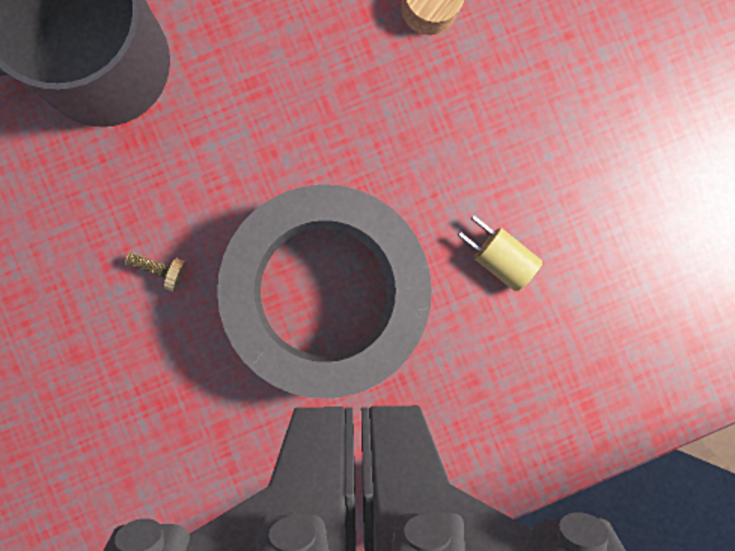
What depth would a depth sensor at the camera report for the bolt @ (160, 270), in m?
0.407
what depth is the mug @ (64, 27) at
(in m)
0.416
Please give distance of pixel (720, 368) from the plug @ (505, 258). (in m)
0.155
distance from camera to the plug @ (505, 258), in m?
0.414
Between the mug @ (64, 27) and the bolt @ (160, 270), what's the distance, in m?
0.156
How far from the camera would you say pixel (461, 208) is, in m?
0.435
Find the depth of pixel (101, 411). (in m)
0.415
